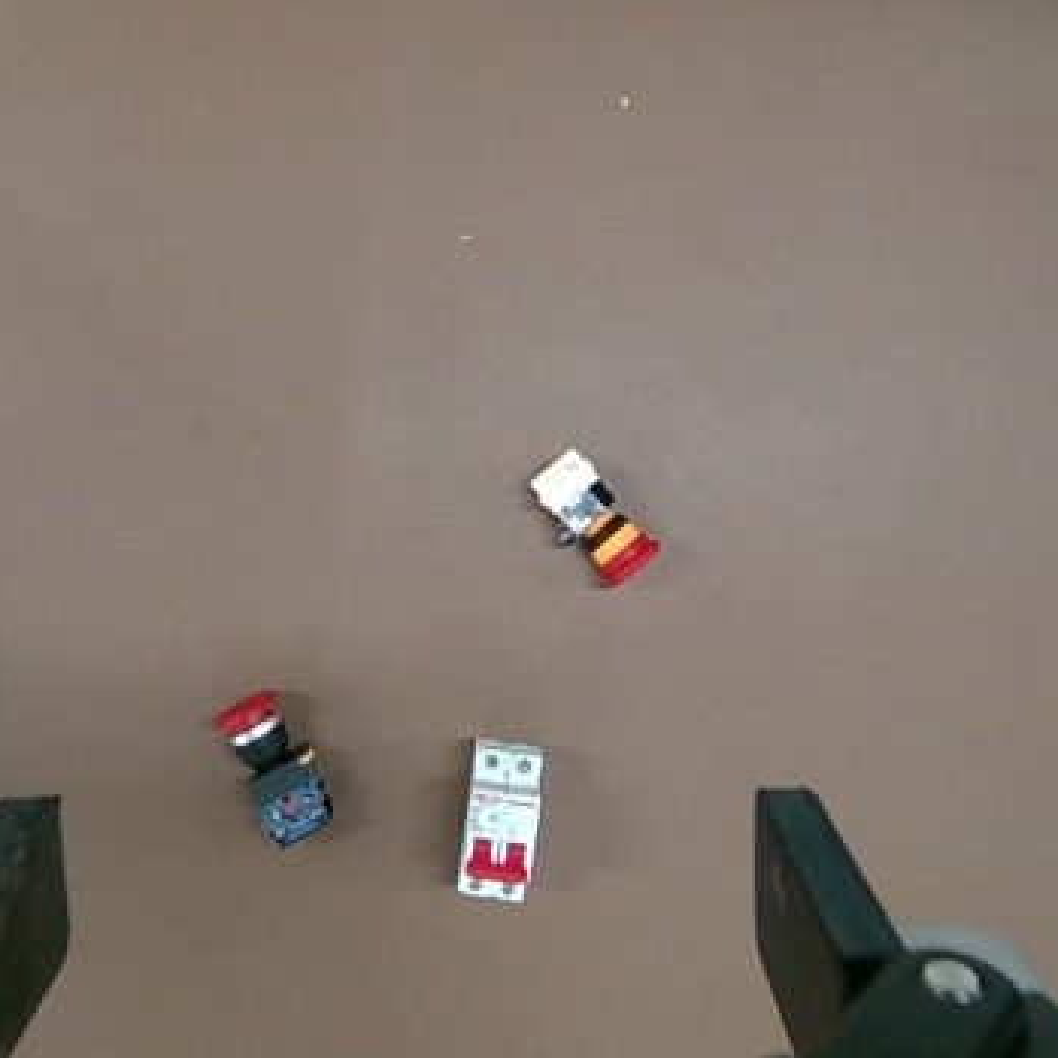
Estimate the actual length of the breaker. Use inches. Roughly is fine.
approximately 3 inches

